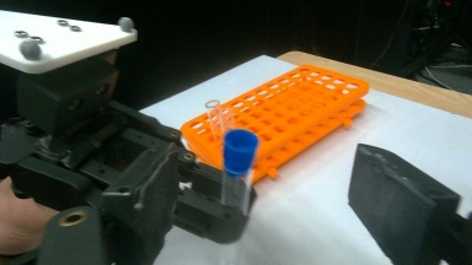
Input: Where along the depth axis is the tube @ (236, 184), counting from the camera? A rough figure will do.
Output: 13 centimetres
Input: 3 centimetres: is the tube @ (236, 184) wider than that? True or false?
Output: false
